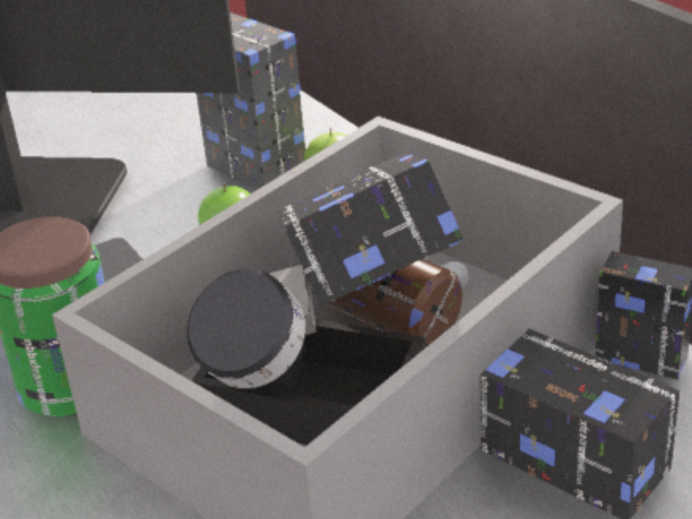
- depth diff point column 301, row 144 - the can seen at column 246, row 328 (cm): 38.8
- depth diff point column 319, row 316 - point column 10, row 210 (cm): -17.4
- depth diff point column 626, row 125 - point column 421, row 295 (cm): 40.7
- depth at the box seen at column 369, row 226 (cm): 86.8
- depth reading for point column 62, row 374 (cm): 94.5
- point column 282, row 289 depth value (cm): 87.3
